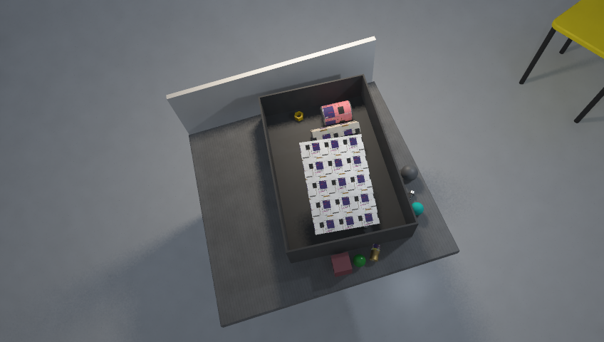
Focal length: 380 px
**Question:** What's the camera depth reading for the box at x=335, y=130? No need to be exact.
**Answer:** Estimated at 4 feet.

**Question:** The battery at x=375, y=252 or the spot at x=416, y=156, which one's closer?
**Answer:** The battery at x=375, y=252 is nearer.

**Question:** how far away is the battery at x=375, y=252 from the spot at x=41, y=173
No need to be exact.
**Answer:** 7 feet

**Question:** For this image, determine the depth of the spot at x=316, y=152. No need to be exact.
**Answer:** 4 feet from the camera.

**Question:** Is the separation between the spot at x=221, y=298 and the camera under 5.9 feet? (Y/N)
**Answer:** Y

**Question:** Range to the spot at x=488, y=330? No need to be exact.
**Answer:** 6 feet or so.

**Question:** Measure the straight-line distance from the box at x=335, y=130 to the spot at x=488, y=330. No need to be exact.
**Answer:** About 4 feet, straight-line.

